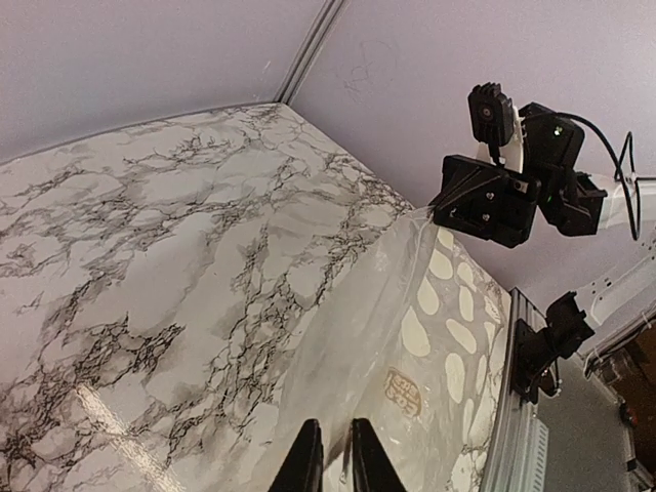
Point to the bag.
[441, 338]

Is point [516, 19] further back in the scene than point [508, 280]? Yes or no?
No.

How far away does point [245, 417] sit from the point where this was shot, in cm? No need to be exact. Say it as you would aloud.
Twenty-eight centimetres.

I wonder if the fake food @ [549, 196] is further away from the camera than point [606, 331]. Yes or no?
Not visible.

